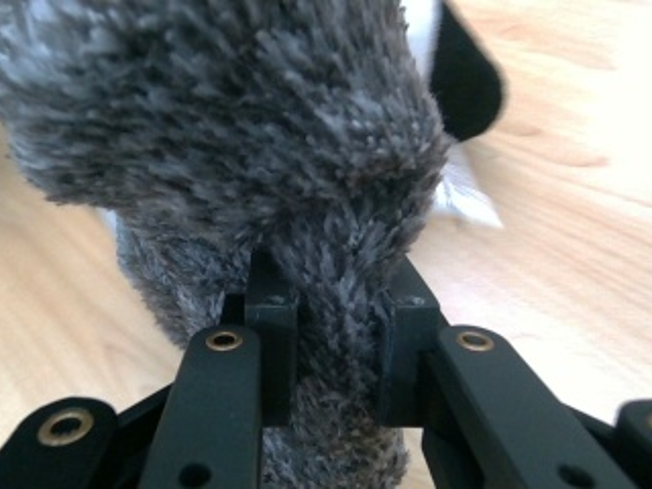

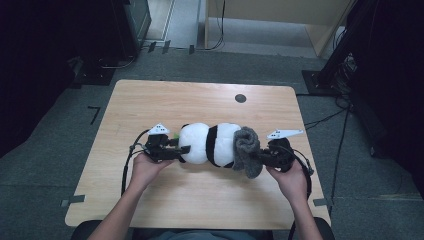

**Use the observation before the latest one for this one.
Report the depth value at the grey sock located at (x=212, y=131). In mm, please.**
66

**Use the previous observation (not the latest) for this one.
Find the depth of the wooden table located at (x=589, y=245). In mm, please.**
208

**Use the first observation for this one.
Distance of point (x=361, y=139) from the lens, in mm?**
69

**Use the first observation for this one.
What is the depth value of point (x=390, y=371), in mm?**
79

